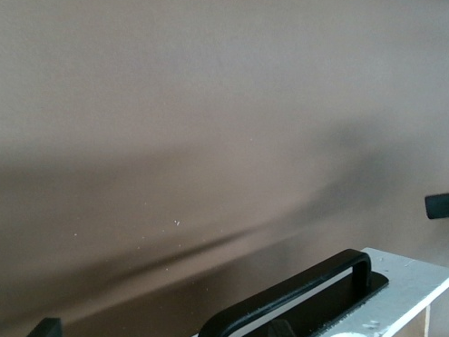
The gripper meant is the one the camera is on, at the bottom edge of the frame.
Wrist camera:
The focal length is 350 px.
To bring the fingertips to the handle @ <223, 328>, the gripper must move 2.9 cm right, 1.4 cm down and 2.6 cm forward.
